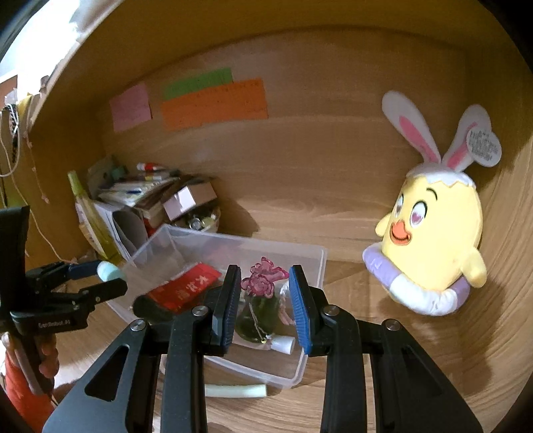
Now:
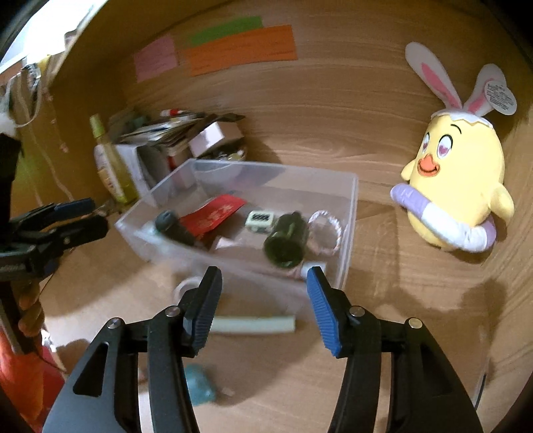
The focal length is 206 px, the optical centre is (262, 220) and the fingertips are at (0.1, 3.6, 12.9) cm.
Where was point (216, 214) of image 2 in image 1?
[193, 285]
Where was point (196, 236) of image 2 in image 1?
[174, 309]
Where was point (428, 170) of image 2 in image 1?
[400, 237]
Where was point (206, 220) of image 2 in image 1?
[183, 291]
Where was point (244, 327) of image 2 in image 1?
[222, 392]
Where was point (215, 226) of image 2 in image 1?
[192, 299]
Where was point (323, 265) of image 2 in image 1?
[290, 341]
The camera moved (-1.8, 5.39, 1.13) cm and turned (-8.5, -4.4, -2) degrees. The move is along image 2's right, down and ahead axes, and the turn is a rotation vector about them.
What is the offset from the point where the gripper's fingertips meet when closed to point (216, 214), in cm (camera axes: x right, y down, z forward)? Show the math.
Match in image 1: (193, 285)
Lens distortion: too large to triangulate
Estimated depth ~ 28.3 cm
Right of the camera ~ -6.5 cm
Down from the camera ~ -0.9 cm
From the fingertips = (right, down, depth) - fingertips = (-6.5, -0.9, 28.3) - (0.1, 3.6, 12.9) = (-6.6, -4.5, 15.4) cm
Between the fingers? no
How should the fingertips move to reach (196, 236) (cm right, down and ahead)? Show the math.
Match in image 1: (174, 309)
Lens distortion: too large to triangulate
Estimated depth ~ 24.2 cm
Right of the camera ~ -8.1 cm
Down from the camera ~ 1.9 cm
From the fingertips = (right, down, depth) - fingertips = (-8.1, 1.9, 24.2) - (0.1, 3.6, 12.9) = (-8.2, -1.7, 11.3) cm
Between the fingers? no
